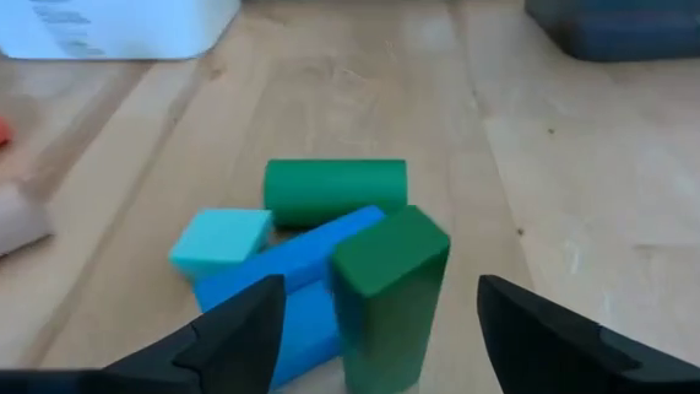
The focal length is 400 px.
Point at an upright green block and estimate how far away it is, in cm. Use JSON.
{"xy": [388, 305], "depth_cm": 8.6}
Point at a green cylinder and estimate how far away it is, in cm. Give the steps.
Position in the image: (335, 189)
Edge pixels: (262, 194), (407, 194)
Apparent size = 407 - 262 = 145 px
Real size ~ 6.1 cm
Distance = focal length * real size / apparent size = 400 * 6.1 / 145 = 16.8 cm
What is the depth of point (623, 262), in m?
0.164
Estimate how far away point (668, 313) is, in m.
0.148
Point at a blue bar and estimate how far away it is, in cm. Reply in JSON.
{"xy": [303, 254], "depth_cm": 14.8}
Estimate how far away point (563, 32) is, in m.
0.291
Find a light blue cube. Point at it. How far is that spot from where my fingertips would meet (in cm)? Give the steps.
Where the fingertips would meet: at (383, 290), depth ~ 10.9 cm
Light blue cube: at (221, 239), depth ~ 16.0 cm
Forward = object depth - fingertip depth = 16.0 - 10.9 = 5.1 cm
Right of the fingertips ~ -6.1 cm
Down from the fingertips ~ -1.1 cm
Distance = sqrt(forward**2 + right**2 + down**2) = sqrt(5.1**2 + (-6.1)**2 + (-1.1)**2) = 8.0 cm
